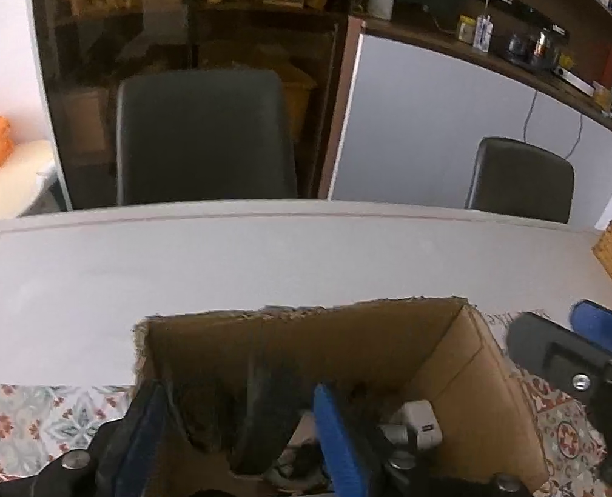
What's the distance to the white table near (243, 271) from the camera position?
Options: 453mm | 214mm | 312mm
453mm
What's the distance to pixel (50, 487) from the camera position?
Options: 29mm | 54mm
54mm
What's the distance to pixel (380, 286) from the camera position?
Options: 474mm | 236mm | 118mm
474mm
